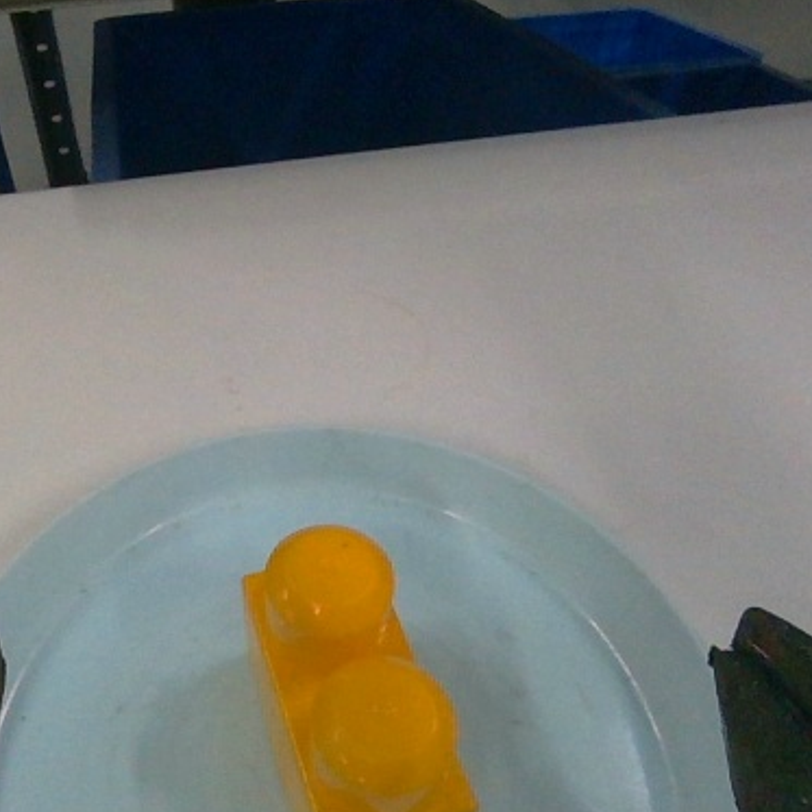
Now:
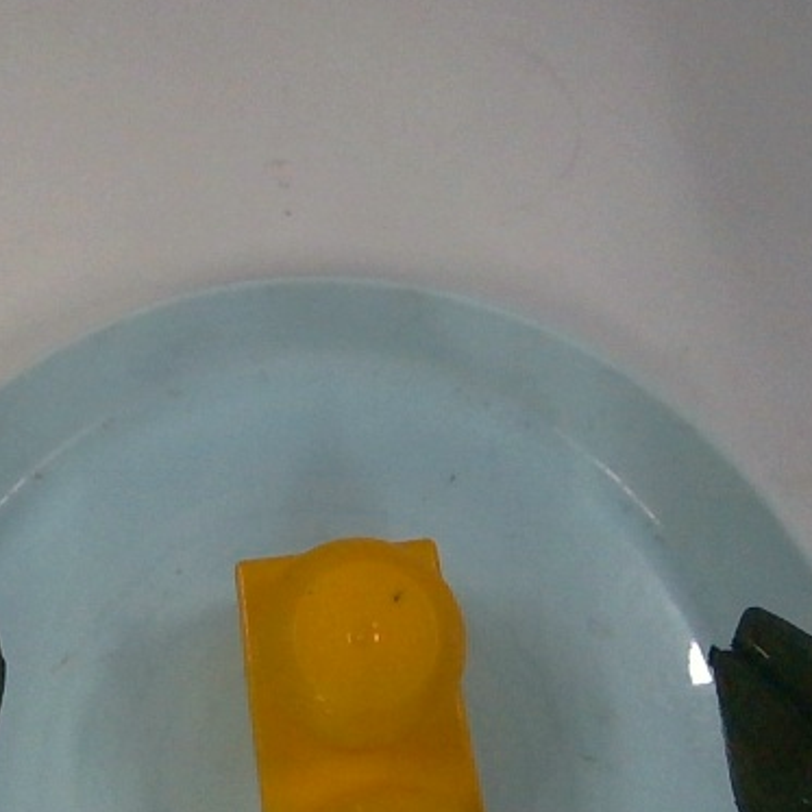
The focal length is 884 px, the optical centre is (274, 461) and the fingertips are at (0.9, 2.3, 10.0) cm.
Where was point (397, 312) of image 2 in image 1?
[323, 446]
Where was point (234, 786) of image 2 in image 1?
[258, 779]
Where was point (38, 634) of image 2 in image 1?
[95, 697]
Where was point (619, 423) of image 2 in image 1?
[490, 499]
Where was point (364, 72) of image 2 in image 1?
[282, 322]
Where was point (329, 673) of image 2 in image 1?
[310, 591]
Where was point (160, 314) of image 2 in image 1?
[164, 465]
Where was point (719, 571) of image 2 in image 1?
[584, 589]
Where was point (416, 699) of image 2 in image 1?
[369, 599]
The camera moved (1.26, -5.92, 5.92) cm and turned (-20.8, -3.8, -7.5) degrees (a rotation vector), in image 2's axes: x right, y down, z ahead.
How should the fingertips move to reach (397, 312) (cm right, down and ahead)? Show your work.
Same point in image 1: (323, 446)
Lens distortion: small
Without the rotation = (323, 446) rotated by (20.8, 3.8, 7.5) degrees = (413, 119)
Parallax in y = 119 - 312 = -193 px
Pixels from centre = 119 - 461 = -342 px
Depth = (focal length · move down - pixels from centre · move ahead) / parallax = (884 · (-5.92) - (-342) · 5.92) / (-193) = (-5233.28 - (-2024.64)) / (-193) = -3208.64 / (-193) = 16.6 cm
Right of the camera = (x - centre x) · depth / focal length = (397 - 274) · 16.6 / 884 = 2.3 cm
Down from the camera = (y - centre y) · depth / focal length = (312 - 461) · 16.6 / 884 = -2.8 cm
From the fingertips = (right, down, depth) - fingertips = (2.3, -2.8, 16.6) - (0.9, 2.3, 10.0) = (1.4, -5.1, 6.6) cm
Would closing now pinch that exact spot? no
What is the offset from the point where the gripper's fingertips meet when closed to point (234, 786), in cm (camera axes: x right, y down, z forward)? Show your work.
Same point in image 1: (258, 779)
Lens distortion: small
Without the rotation = (258, 779) rotated by (20.8, 3.8, 7.5) degrees = (298, 445)
Parallax in y = 445 - 786 = -341 px
Pixels from centre = 445 - 461 = -16 px
Depth = (focal length · move down - pixels from centre · move ahead) / parallax = (884 · (-5.92) - (-16) · 5.92) / (-341) = (-5233.28 - (-94.72)) / (-341) = -5138.56 / (-341) = 15.1 cm
Right of the camera = (x - centre x) · depth / focal length = (234 - 274) · 15.1 / 884 = -0.7 cm
Down from the camera = (y - centre y) · depth / focal length = (786 - 461) · 15.1 / 884 = 5.6 cm
From the fingertips = (right, down, depth) - fingertips = (-0.7, 5.6, 15.1) - (0.9, 2.3, 10.0) = (-1.6, 3.3, 5.1) cm
Would closing now pinch that exact spot? no
